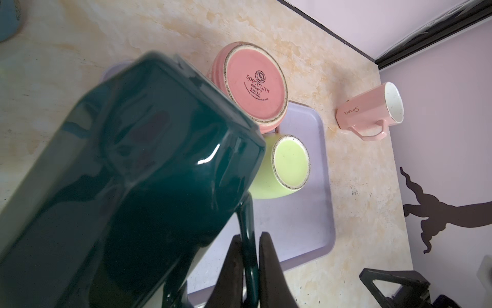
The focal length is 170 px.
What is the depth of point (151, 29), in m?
0.232
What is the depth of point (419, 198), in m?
0.573
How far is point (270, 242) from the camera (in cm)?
7.6
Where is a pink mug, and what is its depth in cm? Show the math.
Location: (375, 109)
Edge pixels: (361, 93), (382, 138)
Size in pixels = √((382 − 361)² + (138 − 93)²) = 50 px
Actual size ≈ 10.1 cm
Distance = focal length × actual size ÷ size in pixels = 170 × 10.1 ÷ 50 = 34.3 cm
